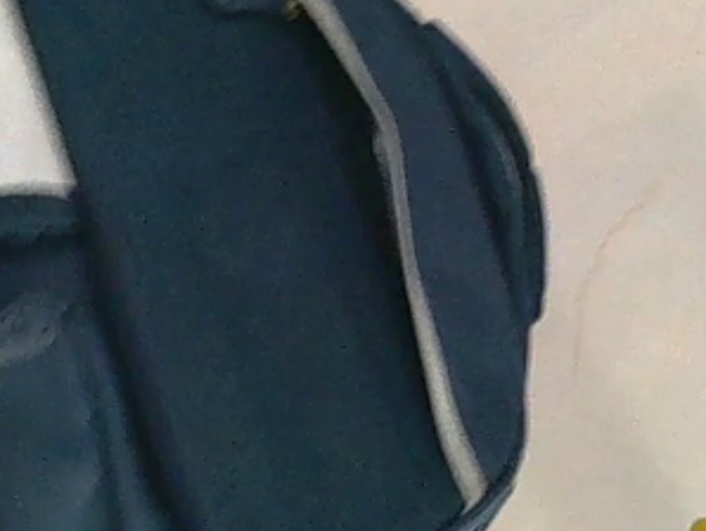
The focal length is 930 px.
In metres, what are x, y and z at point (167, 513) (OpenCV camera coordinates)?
(-0.051, 0.068, 0.258)

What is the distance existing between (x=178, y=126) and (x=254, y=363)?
0.257 ft

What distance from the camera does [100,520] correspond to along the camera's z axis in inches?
9.77

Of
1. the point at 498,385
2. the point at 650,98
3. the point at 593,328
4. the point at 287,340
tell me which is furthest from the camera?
the point at 650,98

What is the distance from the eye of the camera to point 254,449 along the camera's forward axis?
0.273 m

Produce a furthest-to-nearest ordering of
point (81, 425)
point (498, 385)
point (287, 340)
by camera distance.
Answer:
point (498, 385) → point (287, 340) → point (81, 425)

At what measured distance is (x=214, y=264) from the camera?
0.284 meters

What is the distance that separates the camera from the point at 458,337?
1.075 feet

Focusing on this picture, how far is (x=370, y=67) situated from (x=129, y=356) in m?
0.135

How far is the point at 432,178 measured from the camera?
33.6 cm

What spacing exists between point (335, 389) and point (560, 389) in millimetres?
244

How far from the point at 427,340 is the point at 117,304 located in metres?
0.108

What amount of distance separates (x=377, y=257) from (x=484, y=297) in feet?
0.162

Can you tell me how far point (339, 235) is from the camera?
0.316 metres

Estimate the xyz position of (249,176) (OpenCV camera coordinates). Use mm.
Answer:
(-34, -29, 302)

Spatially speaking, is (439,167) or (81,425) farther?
(439,167)

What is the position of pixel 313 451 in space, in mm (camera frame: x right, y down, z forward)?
(-12, 56, 284)

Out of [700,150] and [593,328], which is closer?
[593,328]

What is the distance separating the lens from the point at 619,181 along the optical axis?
1.930 ft

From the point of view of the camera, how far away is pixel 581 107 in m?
0.590

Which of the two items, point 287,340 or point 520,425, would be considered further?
point 520,425

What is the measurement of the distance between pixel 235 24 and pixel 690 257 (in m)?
0.389

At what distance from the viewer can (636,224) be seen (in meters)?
0.584
